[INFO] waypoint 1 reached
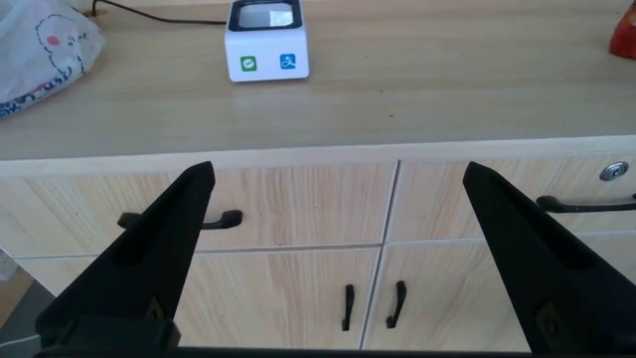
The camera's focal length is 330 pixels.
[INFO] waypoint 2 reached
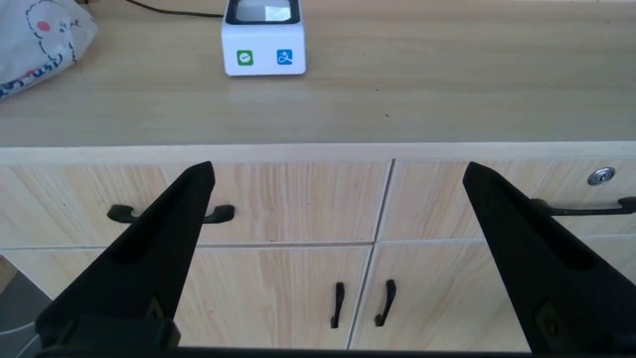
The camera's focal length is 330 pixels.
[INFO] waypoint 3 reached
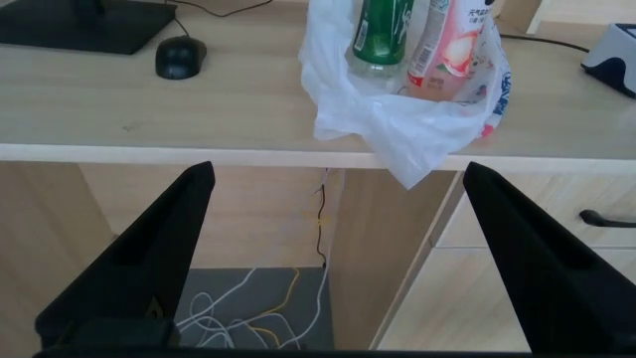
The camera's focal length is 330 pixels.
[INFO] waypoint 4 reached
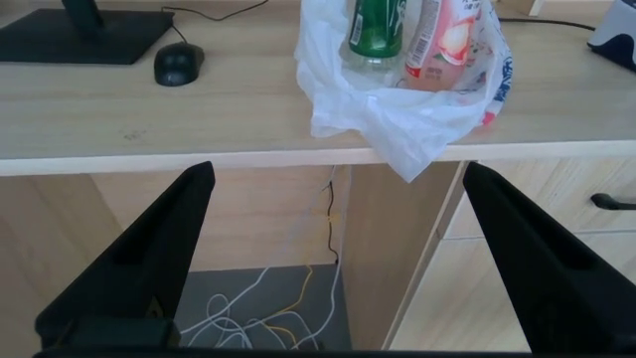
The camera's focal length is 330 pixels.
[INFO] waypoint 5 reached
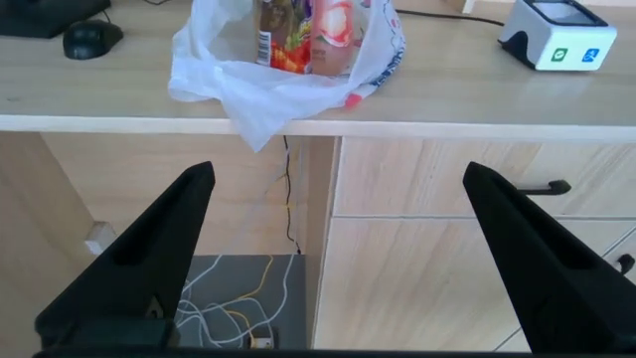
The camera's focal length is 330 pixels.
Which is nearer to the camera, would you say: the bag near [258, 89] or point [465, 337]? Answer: The nearer one is the bag near [258, 89].
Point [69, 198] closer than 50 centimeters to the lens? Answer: No
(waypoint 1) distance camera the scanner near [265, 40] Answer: It's roughly 35.6 centimeters from the lens.
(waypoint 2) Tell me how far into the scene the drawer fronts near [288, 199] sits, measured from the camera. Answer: That's 33.5 centimeters.
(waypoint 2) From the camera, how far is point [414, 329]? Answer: Its depth is about 57.6 centimeters.
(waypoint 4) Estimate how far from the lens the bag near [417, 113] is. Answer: Approximately 26.9 centimeters.
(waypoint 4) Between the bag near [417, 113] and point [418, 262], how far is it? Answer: The distance is about 26.8 centimeters.
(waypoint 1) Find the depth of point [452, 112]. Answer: Somewhere near 33.3 centimeters.
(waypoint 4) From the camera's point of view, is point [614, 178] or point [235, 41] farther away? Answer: Probably point [235, 41].
